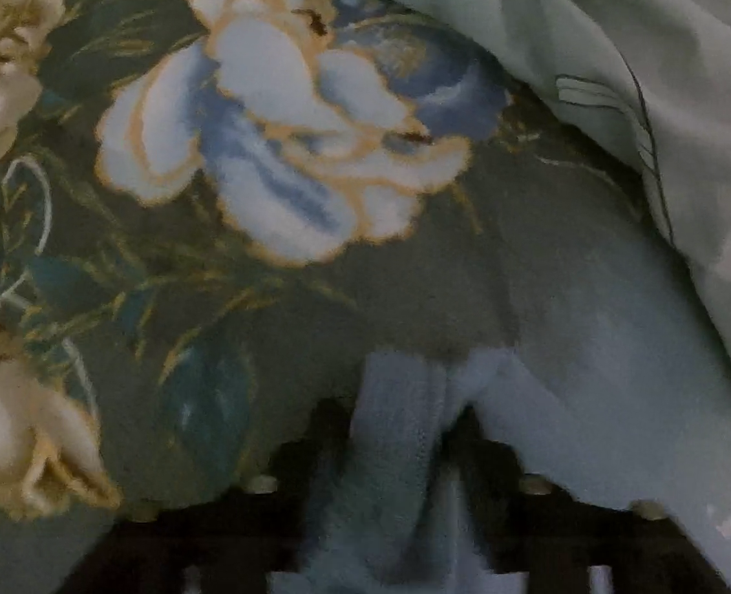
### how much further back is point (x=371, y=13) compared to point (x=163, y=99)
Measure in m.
0.025 metres behind.

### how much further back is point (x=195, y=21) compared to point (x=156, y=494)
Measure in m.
0.029 metres behind.

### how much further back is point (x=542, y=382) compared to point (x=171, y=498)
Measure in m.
0.032 metres behind.

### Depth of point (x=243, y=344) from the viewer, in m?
Estimated at 0.127 metres.

